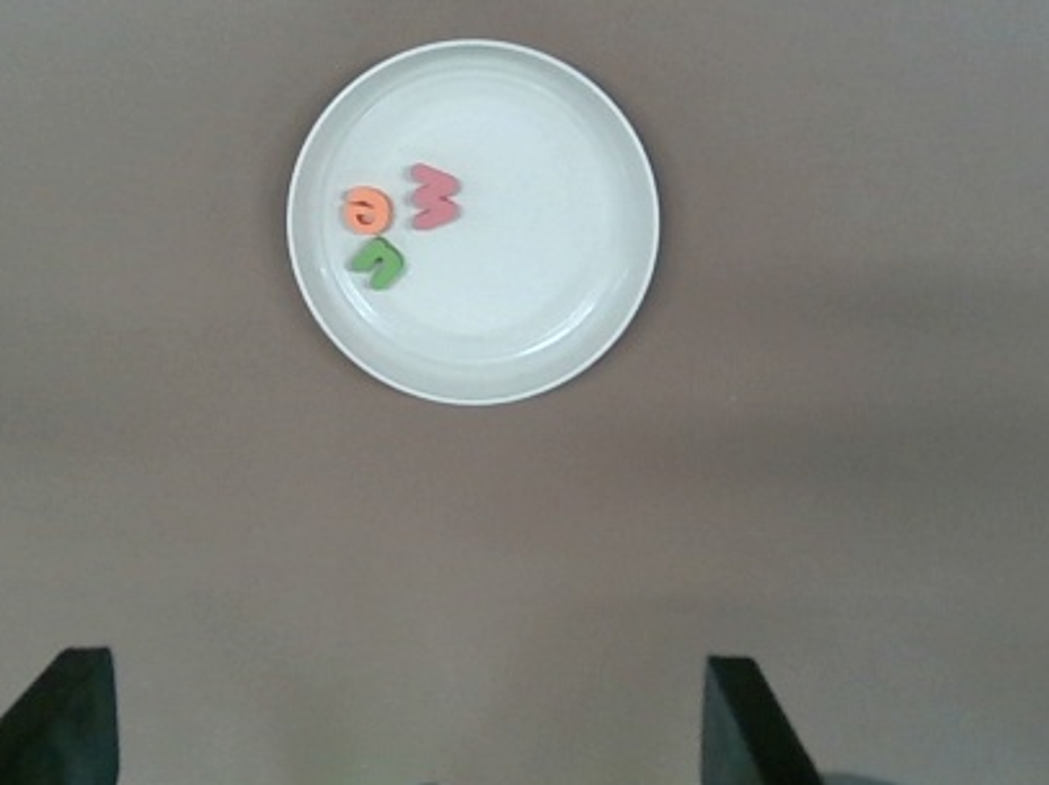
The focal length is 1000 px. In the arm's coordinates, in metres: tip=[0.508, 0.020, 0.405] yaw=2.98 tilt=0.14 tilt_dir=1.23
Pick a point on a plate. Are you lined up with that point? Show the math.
Plate: pixel (510, 295)
Spot straight below the gripper: (475, 235)
Offset right in the picture: about 0.019 m
Offset up in the picture: about -0.035 m
Picture right, in the arm's axes = (cos(yaw), sin(yaw)) = (cos(2.98), sin(2.98)) = (-0.987, 0.161)
Picture up, in the arm's axes = (-sin(yaw), cos(yaw)) = (-0.161, -0.987)
Move = offset right * picture right + offset up * picture up = 0.019 * (-0.987, 0.161) + (-0.035) * (-0.161, -0.987) = (-0.013, 0.038) m
New position = tip + move = (0.508, 0.020) + (-0.013, 0.038) = (0.495, 0.058) m
Length of the move = sqrt((-0.013)^2 + 0.038^2) = 0.040 m
Lined up (within 0.02 m)? 0.040 >= 0.02, so no
